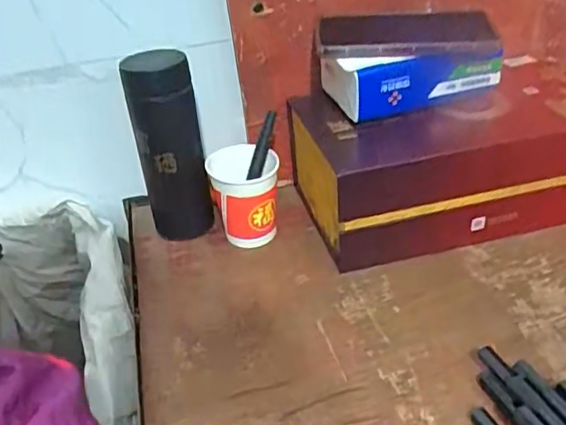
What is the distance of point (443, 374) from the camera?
1.440 ft

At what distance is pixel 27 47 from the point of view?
559mm

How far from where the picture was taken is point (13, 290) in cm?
64.2

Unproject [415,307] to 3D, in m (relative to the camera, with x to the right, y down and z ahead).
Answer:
(0.114, 0.081, 0.496)

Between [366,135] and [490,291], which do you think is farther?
[366,135]

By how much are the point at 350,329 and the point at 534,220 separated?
0.23m

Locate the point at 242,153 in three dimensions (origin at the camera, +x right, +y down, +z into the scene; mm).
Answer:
(-41, -59, 584)

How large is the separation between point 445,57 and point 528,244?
0.646 feet

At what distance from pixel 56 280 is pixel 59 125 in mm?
166

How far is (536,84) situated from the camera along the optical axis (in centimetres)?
60.0

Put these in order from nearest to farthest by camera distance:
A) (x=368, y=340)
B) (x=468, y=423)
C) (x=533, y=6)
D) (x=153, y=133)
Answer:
1. (x=468, y=423)
2. (x=368, y=340)
3. (x=153, y=133)
4. (x=533, y=6)

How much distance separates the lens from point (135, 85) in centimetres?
50.4

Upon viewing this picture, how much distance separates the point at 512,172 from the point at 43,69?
45.7 centimetres

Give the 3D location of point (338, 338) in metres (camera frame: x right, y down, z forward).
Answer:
(0.046, 0.104, 0.479)

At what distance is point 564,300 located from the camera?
0.49m

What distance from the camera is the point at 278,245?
1.956 feet

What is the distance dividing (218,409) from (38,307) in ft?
1.00

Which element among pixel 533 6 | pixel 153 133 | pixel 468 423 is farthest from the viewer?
pixel 533 6

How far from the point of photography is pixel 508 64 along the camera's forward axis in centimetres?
64.9

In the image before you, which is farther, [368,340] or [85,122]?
[85,122]

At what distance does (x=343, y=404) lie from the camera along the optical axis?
1.387ft

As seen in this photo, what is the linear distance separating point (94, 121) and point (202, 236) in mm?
165
